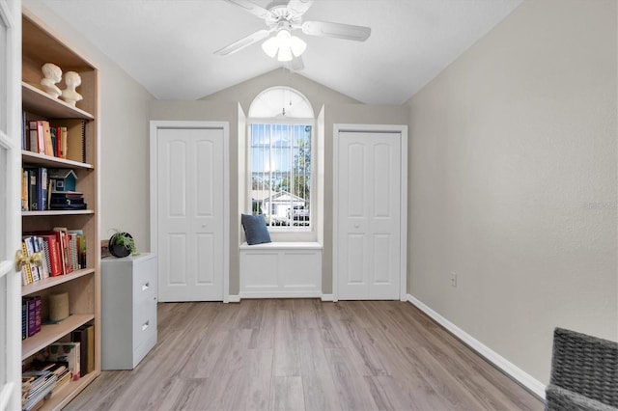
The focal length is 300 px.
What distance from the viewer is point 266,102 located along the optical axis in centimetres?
430

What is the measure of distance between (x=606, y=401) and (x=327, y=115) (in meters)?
3.26

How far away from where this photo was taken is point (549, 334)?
178 centimetres

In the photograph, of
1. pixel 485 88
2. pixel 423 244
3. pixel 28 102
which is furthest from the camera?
pixel 423 244

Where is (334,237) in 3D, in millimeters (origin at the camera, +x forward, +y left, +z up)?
(3666, -312, -394)

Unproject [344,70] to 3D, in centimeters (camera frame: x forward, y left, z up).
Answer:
(355, -42, 159)

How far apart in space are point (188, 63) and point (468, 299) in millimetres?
3559

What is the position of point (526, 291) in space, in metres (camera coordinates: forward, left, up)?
(1.95, -1.41, -0.56)

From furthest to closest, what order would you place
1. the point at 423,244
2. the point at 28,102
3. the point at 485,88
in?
1. the point at 423,244
2. the point at 485,88
3. the point at 28,102

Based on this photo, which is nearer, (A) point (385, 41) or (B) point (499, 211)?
(B) point (499, 211)

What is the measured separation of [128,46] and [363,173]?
2.70 m

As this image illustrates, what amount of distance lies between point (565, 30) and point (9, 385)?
9.61ft

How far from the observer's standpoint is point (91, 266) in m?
1.98

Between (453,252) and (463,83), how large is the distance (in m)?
1.50

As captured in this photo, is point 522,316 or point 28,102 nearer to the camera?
point 28,102

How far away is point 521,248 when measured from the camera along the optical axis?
1.99 meters

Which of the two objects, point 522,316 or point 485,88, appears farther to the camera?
point 485,88

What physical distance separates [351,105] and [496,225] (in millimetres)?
2176

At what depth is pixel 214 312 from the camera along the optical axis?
3.28 metres

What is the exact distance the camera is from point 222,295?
359 centimetres

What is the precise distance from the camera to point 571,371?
112 centimetres

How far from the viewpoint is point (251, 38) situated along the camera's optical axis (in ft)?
7.44

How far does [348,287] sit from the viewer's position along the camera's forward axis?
3678mm
